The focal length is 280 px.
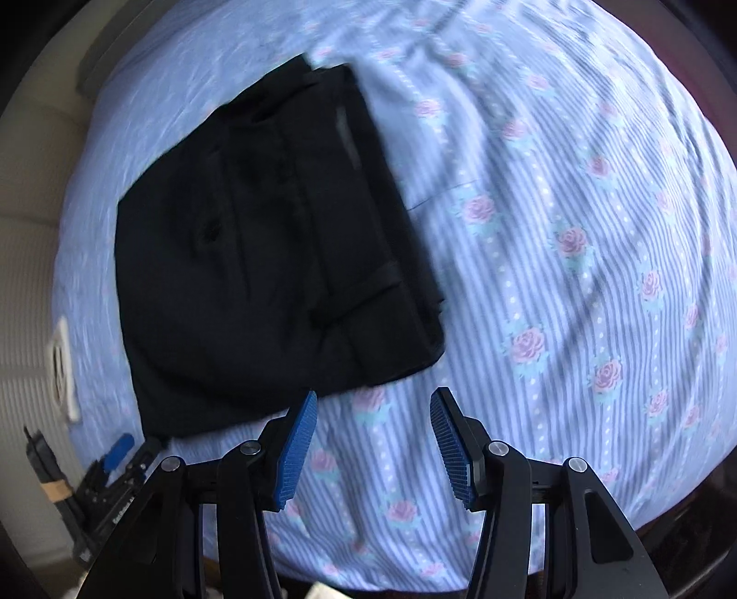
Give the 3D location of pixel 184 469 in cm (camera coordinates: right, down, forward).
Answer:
(-5.6, 4.5, 6.2)

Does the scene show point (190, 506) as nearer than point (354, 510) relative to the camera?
Yes

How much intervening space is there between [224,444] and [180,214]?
20.8cm

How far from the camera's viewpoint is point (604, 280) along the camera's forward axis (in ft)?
0.410

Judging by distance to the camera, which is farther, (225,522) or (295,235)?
(295,235)

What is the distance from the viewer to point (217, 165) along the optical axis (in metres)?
0.187

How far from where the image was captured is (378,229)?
154mm

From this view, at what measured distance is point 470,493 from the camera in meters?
0.064

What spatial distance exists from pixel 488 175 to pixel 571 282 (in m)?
0.079

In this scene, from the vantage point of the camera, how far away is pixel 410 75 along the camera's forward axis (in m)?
0.157

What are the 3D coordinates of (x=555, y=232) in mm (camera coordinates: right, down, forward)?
(105, -49, 134)

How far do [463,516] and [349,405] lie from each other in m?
0.109

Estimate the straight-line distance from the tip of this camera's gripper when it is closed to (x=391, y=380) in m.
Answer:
0.029

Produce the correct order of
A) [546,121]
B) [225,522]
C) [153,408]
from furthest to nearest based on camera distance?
1. [153,408]
2. [546,121]
3. [225,522]

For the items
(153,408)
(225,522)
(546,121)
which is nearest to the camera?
(225,522)

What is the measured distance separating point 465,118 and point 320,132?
9.6 cm

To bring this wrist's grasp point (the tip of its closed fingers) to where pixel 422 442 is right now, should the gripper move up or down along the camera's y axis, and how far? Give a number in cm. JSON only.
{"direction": "down", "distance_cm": 3.7}

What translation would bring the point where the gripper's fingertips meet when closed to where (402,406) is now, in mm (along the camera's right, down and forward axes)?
(16, 14, 29)

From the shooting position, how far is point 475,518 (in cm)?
14.5

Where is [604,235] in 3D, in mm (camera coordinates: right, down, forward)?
(140, -50, 124)

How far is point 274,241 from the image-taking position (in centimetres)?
18.3

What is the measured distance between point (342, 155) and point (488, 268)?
4.33 inches

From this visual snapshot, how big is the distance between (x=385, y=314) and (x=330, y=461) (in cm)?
10.8

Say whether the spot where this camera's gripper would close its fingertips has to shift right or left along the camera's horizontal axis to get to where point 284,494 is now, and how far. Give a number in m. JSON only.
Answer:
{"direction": "left", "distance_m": 0.026}

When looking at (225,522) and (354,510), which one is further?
(354,510)

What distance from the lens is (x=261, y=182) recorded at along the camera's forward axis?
18.1 centimetres

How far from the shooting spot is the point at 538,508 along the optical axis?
135 millimetres
